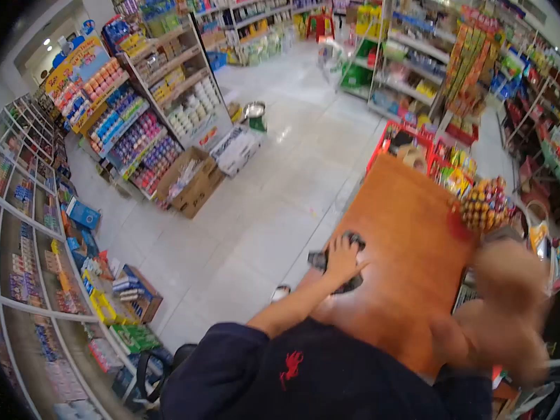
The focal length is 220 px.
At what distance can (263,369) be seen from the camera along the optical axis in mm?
190

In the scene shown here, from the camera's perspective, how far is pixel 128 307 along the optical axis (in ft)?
3.747

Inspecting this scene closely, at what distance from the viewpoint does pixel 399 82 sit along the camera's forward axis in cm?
121.5

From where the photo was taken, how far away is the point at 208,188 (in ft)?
5.114

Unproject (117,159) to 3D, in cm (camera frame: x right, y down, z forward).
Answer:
(-116.7, -35.7, 118.4)

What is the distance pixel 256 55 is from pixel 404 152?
7.993 ft

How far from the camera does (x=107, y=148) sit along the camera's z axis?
957 mm

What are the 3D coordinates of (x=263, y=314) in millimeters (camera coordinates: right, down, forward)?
(-33, 199, 376)

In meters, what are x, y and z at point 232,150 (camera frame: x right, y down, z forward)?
(-0.372, -0.458, 1.593)

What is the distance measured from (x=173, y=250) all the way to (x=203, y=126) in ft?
3.125

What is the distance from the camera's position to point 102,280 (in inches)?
46.97

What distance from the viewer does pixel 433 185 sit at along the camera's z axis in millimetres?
596

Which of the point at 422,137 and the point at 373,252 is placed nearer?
the point at 373,252

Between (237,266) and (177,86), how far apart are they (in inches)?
50.00

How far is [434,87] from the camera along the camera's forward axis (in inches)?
43.18

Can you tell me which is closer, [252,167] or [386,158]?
[386,158]

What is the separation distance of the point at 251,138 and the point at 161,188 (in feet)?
2.616

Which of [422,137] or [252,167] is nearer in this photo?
[422,137]

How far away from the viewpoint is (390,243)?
535 mm

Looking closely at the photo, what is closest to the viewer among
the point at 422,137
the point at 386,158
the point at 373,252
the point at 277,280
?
the point at 373,252

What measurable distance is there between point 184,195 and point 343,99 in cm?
169.5

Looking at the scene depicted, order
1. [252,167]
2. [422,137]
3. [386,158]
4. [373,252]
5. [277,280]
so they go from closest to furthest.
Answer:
[373,252] < [386,158] < [422,137] < [277,280] < [252,167]

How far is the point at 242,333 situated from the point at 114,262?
1.946 metres
